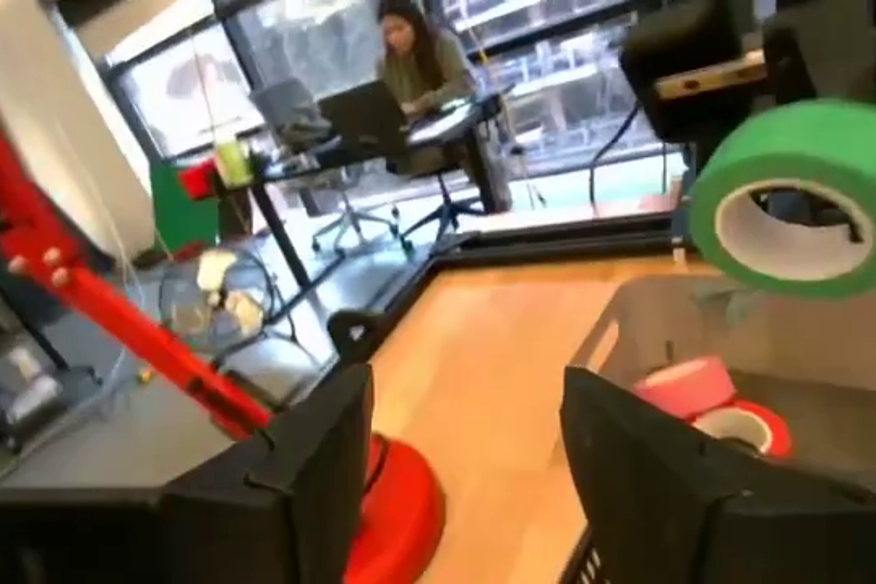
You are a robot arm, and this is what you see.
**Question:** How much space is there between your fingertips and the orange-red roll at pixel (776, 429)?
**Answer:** 29.6 cm

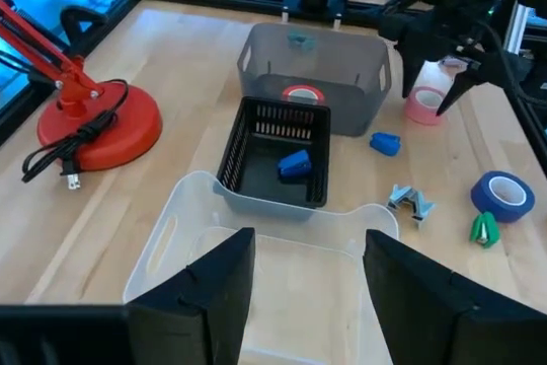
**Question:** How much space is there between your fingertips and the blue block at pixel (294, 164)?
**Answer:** 28.8 cm

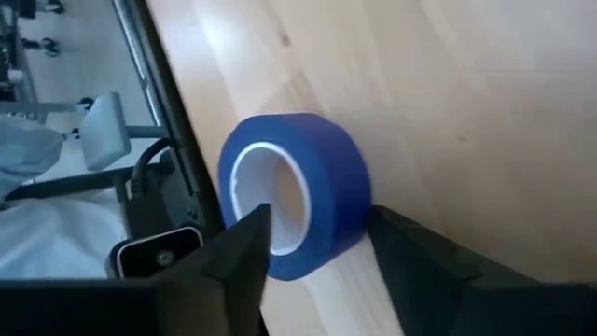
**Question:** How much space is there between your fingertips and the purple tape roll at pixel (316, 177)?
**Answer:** 1.9 cm

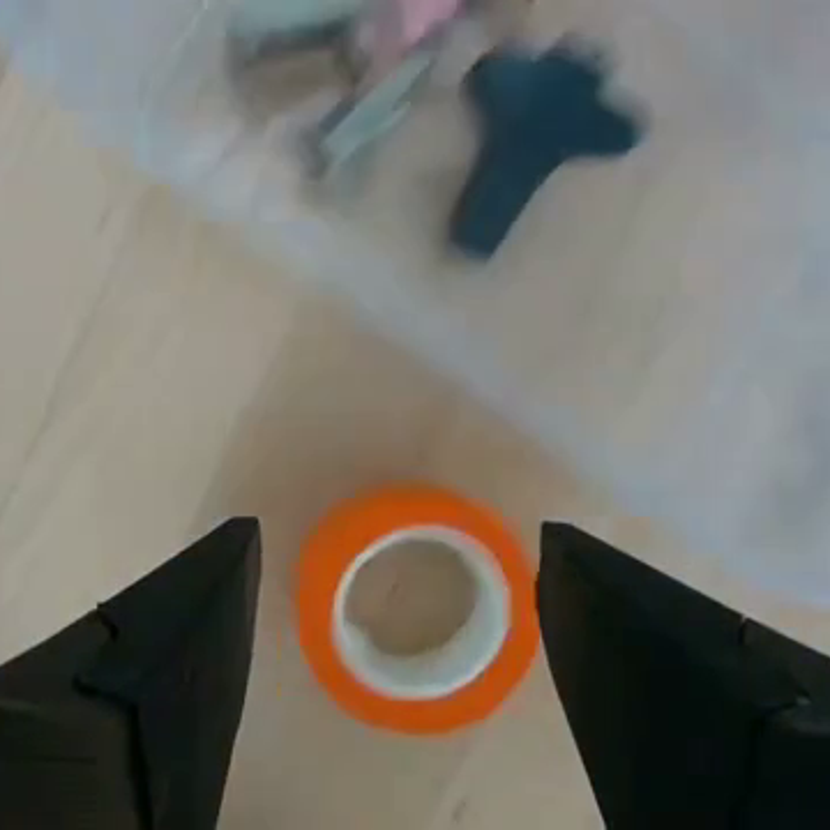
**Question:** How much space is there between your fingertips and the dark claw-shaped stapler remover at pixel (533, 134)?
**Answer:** 14.7 cm

